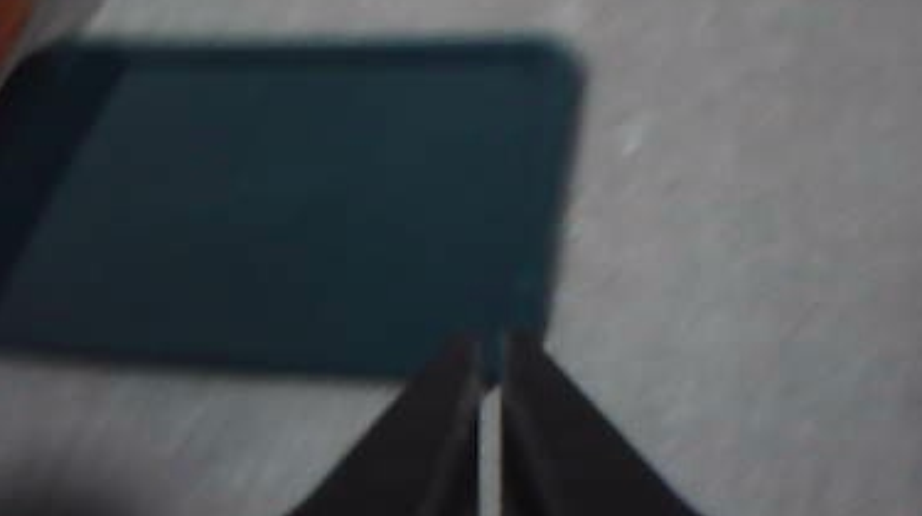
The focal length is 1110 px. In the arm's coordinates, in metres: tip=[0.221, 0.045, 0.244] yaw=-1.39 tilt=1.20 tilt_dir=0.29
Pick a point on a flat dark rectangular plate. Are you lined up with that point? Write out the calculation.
Flat dark rectangular plate: at (247, 207)
Going straight down, the gripper lands: below the picture
Gap right in the picture: about -0.148 m
Gap up in the picture: about 0.220 m
Picture right, in the arm's axes = (cos(yaw), sin(yaw)) = (cos(-1.39), sin(-1.39)) = (0.180, -0.984)
Picture up, in the arm's axes = (-sin(yaw), cos(yaw)) = (0.984, 0.180)
Move = gap right * picture right + gap up * picture up = -0.148 * (0.180, -0.984) + 0.220 * (0.984, 0.180) = (0.190, 0.185) m
Goal = tip + move = (0.221, 0.045) + (0.190, 0.185) = (0.411, 0.230) m
Length of the move = sqrt(0.190^2 + 0.185^2) = 0.265 m
Lined up (within 0.02 m)? 0.265 >= 0.02, so no
